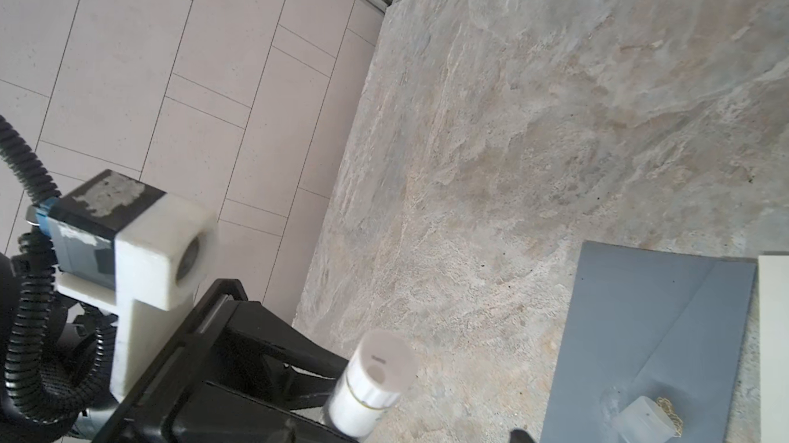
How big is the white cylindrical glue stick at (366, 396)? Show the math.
Actual size: about 4.7 cm
Endpoints: (345, 434), (400, 336)
Size in the image = sqrt((400 - 345)^2 + (434 - 336)^2) = 112 px
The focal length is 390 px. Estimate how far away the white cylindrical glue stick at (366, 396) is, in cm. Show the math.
Depth = focal length * actual size / size in the image = 390 * 4.7 / 112 = 16.4 cm
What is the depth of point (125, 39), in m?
0.595
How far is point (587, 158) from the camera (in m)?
0.345
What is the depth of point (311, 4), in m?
0.724
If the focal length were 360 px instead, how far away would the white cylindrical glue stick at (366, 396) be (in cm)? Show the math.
Depth = focal length * actual size / size in the image = 360 * 4.7 / 112 = 15.1 cm
